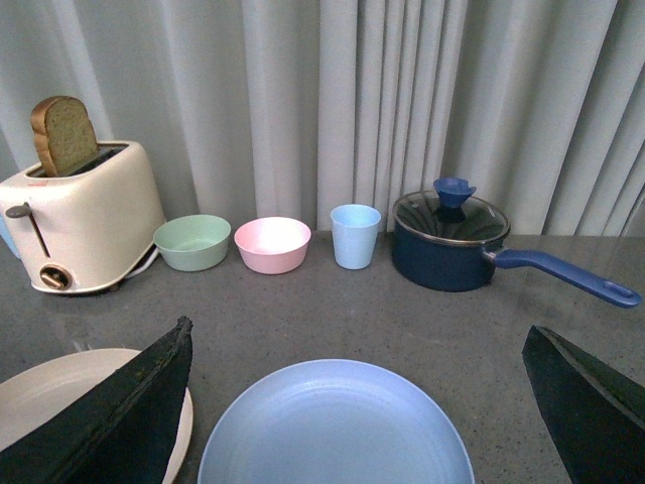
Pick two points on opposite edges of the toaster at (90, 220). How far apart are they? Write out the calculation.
Real size ≈ 20.9 cm
Opposite edges: (15, 245), (158, 198)
Apparent size = √((158 − 15)² + (245 − 198)²) = 151 px
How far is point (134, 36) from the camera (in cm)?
59.2
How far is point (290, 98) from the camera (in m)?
0.604
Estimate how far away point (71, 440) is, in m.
0.062
